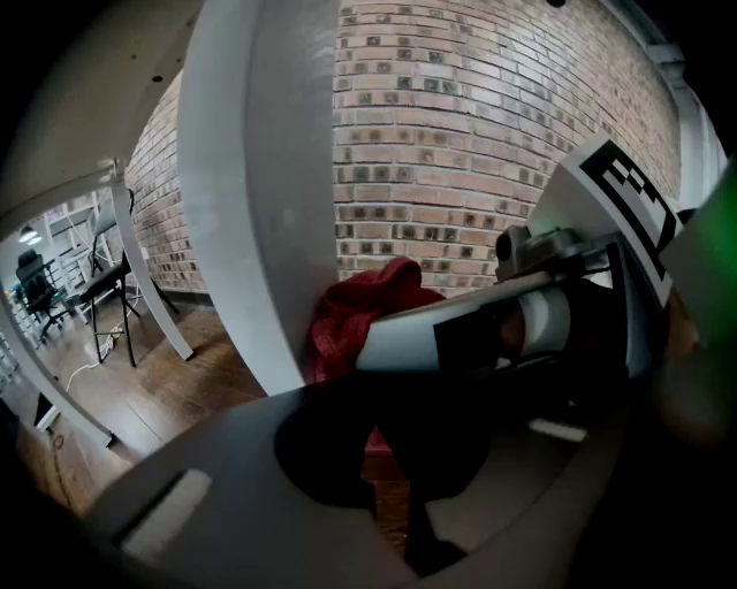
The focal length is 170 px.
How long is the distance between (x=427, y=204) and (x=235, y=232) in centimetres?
57.8

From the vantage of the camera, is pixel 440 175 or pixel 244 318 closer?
pixel 244 318

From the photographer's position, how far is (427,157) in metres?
0.445

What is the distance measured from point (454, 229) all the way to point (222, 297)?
0.635m

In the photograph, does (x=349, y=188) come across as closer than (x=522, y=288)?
No

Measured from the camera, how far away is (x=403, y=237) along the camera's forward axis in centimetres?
58.0

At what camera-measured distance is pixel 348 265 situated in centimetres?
64.4

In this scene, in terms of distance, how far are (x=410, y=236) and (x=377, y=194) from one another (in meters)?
0.177

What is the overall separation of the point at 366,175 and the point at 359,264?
0.304 metres

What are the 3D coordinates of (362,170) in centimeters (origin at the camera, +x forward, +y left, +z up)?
(48.1, 2.7, 36.9)

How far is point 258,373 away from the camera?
0.107 metres

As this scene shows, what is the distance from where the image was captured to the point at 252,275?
2.63 inches

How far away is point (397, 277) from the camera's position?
0.093 m

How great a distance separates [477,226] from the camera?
53.5 centimetres

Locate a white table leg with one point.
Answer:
(258,206)

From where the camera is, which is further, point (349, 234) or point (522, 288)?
point (349, 234)

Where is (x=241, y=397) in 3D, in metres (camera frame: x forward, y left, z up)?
(0.413, 0.400, -0.337)

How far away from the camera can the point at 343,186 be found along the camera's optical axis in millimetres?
509
